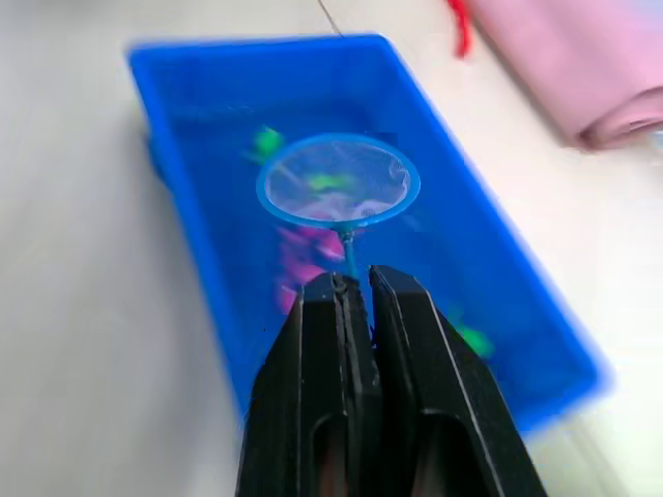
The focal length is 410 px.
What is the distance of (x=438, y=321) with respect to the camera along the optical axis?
69mm

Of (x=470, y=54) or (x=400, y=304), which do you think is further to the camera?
(x=470, y=54)

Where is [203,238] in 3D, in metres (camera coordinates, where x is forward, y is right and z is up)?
(0.216, -0.069, 0.005)

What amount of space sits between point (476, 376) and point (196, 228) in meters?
0.185

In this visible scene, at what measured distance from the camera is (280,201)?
198mm

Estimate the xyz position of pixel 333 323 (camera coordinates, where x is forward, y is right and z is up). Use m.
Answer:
(0.068, 0.000, -0.013)

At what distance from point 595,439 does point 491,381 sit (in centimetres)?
31.1

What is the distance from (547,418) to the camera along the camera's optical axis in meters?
0.212

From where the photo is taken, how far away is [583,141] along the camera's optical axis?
0.469 metres

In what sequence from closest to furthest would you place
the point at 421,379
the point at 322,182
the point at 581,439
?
the point at 421,379
the point at 322,182
the point at 581,439

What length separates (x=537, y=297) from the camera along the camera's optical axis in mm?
248

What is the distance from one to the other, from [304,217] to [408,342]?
132 millimetres

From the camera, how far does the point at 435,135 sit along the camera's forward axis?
28.6 centimetres

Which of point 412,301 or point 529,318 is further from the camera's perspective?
point 529,318

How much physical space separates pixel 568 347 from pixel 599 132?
331 millimetres

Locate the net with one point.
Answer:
(338, 180)

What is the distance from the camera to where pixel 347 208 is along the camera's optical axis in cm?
19.0

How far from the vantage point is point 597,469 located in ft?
0.937
